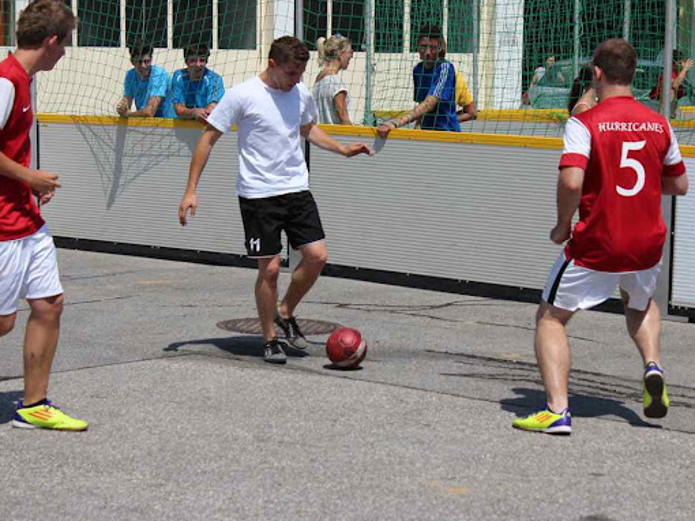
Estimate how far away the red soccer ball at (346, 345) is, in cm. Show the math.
Edge pixels: (346, 326), (346, 369)
True size ≈ 24.4 cm
Size in pixels = 369 - 326 = 43 px
Focal length ≈ 1410 px
Depth = focal length * true size / size in pixels = 1410 * 24.4 / 43 = 800.1 cm
